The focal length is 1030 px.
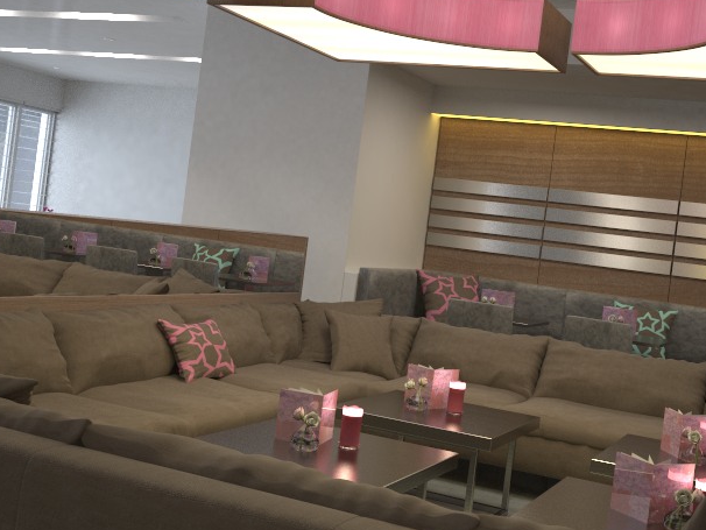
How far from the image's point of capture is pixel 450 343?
204 inches

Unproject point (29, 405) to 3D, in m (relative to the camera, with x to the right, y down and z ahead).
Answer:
(-0.68, 0.30, 2.22)

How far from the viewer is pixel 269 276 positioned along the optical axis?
18.4 feet

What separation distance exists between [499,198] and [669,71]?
10.3 feet

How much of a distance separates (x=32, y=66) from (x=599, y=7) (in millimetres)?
9631

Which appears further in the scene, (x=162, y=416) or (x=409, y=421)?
(x=409, y=421)

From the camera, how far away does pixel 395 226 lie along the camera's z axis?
7.05 metres

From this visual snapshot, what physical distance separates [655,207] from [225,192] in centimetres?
288

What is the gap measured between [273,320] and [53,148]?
29.7ft

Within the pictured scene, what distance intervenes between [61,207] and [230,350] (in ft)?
30.2

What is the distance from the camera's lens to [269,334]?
511cm

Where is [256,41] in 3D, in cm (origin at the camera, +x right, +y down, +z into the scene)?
(-63, -147, 674)

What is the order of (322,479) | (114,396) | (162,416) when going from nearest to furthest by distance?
(322,479) < (162,416) < (114,396)

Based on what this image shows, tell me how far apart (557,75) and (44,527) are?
16.4ft

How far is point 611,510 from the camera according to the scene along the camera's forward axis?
2.85 meters

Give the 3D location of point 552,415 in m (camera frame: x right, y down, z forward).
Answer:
(0.87, 0.65, 4.49)

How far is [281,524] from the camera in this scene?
5.56 ft

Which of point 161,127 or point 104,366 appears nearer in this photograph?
point 104,366

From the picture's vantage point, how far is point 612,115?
6.81m

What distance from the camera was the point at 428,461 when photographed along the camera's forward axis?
3197mm

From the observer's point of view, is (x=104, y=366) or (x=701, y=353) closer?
(x=104, y=366)

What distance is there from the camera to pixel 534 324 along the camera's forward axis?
20.2 ft

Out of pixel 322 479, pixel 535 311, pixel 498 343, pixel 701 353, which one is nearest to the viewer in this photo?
pixel 322 479
